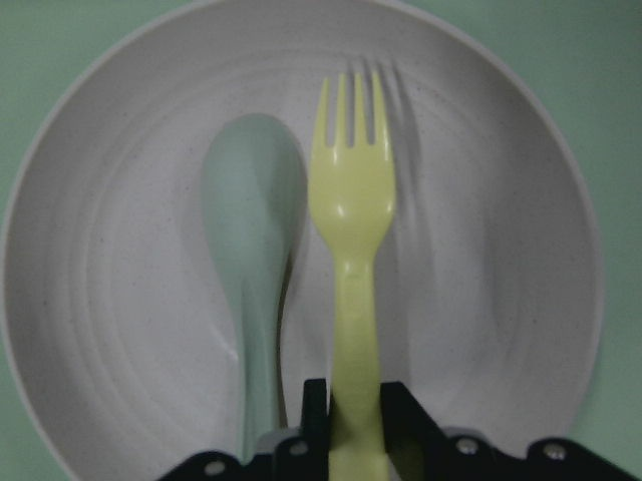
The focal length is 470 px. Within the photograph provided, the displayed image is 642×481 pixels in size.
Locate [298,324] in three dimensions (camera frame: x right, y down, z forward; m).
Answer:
(-0.009, 0.030, 0.172)

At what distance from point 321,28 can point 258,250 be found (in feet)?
0.247

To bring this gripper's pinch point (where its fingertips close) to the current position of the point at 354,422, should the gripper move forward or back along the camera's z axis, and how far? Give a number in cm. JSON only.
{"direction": "back", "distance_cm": 2.2}

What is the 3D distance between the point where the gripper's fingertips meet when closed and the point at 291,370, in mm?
29

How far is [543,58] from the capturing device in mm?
166

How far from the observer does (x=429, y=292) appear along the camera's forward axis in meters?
0.169

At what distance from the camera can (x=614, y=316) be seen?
0.168 m

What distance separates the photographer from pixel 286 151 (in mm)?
158

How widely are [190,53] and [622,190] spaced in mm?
157

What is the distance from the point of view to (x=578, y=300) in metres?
0.153

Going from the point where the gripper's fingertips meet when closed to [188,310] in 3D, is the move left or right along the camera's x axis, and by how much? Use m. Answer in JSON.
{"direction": "left", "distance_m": 0.062}

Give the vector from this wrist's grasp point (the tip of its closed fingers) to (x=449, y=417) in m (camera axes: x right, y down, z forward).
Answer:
(0.035, 0.007, 0.010)

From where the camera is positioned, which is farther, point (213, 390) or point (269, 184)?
point (213, 390)

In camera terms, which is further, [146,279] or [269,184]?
[146,279]

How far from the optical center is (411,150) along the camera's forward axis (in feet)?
0.541

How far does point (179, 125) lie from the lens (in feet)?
0.539

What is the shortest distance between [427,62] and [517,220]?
6.1 cm

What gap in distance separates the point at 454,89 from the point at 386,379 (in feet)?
0.344

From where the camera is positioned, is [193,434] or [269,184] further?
[193,434]

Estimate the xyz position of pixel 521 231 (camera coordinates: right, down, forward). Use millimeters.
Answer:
(68, -3, 159)

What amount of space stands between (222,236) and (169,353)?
5.5 cm

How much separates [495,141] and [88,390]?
17.3cm

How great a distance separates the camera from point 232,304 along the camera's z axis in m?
0.162

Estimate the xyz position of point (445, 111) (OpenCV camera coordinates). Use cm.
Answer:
(4.2, -4.5, 15.9)

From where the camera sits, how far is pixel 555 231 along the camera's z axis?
15.3cm
